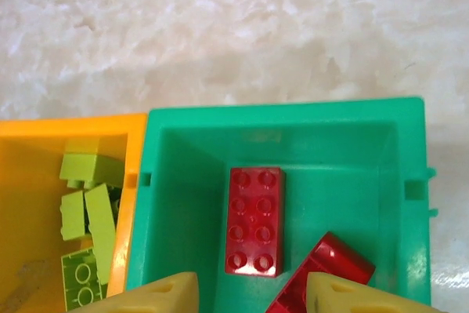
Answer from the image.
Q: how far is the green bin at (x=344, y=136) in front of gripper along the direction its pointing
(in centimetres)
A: 5.9 centimetres.
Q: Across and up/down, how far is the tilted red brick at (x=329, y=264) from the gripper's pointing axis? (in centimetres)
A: Right by 4.1 centimetres, down by 4.2 centimetres.
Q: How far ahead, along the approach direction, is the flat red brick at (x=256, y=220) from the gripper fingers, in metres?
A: 0.083 metres.
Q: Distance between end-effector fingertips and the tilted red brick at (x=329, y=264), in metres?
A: 0.080 metres.
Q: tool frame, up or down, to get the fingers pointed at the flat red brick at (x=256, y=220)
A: Down.
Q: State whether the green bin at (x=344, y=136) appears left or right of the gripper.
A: Right.
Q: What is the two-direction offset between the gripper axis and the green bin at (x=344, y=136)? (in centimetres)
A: Right by 4.1 centimetres, up by 2.7 centimetres.
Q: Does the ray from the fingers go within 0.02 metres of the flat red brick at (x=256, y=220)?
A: No.
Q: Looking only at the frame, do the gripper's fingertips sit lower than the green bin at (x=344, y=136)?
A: Yes.
